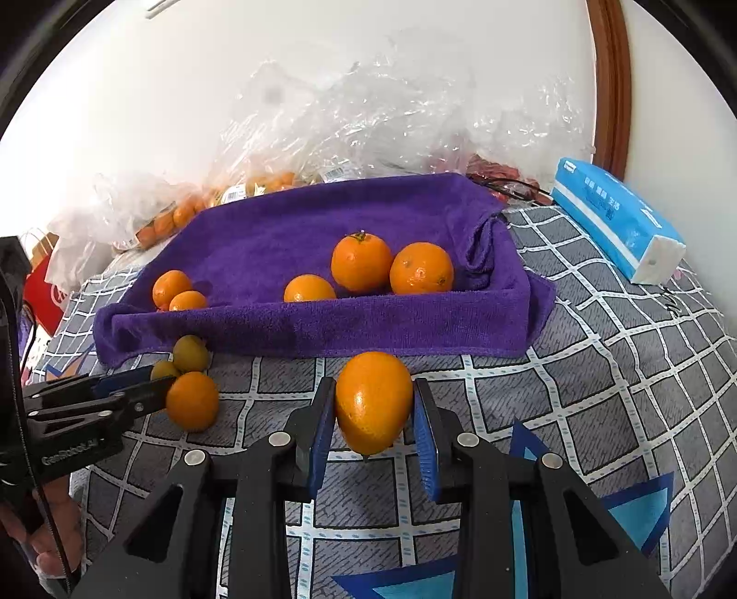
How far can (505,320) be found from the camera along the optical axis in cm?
14.1

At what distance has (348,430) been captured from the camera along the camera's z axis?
10.0 centimetres

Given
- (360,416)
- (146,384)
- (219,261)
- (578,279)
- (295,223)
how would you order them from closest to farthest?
(360,416), (146,384), (578,279), (219,261), (295,223)

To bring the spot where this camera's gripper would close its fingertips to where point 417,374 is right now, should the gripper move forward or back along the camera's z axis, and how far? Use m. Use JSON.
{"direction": "forward", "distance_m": 0.020}

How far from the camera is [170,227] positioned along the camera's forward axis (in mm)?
368

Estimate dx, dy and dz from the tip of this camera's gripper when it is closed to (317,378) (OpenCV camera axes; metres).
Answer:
(-0.034, 0.001, 0.030)

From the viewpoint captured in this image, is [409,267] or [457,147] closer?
[409,267]

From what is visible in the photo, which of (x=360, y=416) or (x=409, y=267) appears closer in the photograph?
(x=360, y=416)

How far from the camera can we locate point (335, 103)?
302 mm

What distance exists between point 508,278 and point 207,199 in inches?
17.48

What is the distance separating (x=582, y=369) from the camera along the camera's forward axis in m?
0.125

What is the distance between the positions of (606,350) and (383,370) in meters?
0.132

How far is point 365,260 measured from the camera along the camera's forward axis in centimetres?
18.1

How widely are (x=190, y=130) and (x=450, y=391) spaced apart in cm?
57.5

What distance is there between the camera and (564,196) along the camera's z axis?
0.798 ft

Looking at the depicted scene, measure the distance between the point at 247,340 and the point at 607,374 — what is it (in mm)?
213

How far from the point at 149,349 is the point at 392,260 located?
209mm

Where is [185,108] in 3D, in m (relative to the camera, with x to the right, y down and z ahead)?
(-0.340, -0.370, 0.325)

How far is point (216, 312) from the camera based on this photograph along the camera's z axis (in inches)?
6.11

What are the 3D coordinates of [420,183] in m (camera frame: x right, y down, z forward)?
(0.051, -0.143, 0.286)

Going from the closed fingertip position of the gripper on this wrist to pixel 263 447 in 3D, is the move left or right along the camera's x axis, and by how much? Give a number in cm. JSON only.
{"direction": "left", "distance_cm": 3.3}

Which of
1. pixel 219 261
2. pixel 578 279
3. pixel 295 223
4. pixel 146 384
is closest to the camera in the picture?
pixel 146 384

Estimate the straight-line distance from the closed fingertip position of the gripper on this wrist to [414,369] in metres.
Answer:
0.032

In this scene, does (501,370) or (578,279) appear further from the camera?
(578,279)

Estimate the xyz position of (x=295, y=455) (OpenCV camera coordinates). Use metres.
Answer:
(-0.023, 0.041, 0.074)

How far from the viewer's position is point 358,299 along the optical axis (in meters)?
0.148

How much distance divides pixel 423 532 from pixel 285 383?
0.111m
